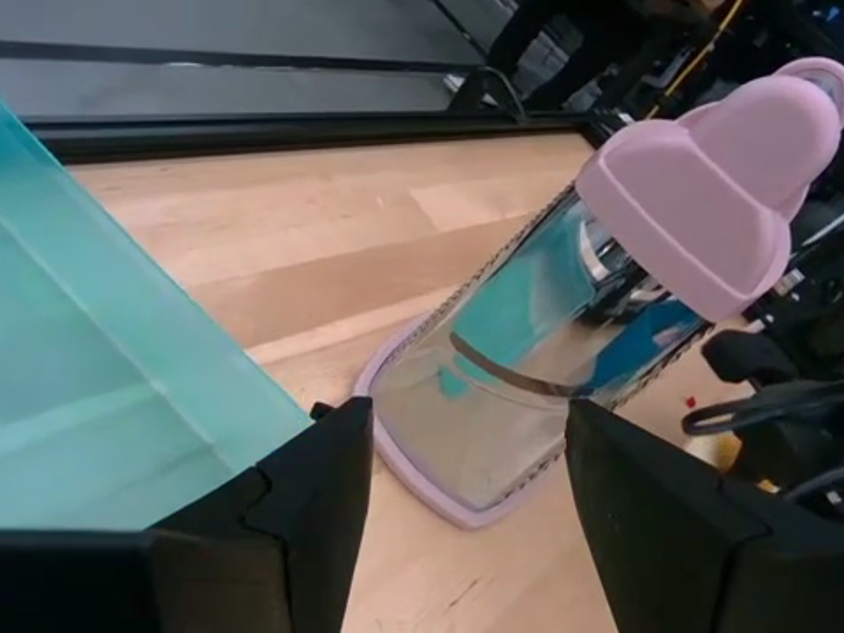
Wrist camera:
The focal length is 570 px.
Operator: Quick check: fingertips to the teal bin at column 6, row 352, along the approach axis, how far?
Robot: It's 13.8 cm.
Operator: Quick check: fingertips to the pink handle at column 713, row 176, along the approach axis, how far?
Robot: It's 9.0 cm.
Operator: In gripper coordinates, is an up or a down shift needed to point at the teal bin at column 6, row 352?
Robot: It's down.
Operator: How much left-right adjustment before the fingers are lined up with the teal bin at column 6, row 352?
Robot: About 19.5 cm left, I think.
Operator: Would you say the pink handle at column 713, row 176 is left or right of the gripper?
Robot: From what I can see, right.
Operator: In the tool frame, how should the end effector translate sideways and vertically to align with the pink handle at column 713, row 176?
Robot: Go 8.5 cm right and 3.7 cm up.
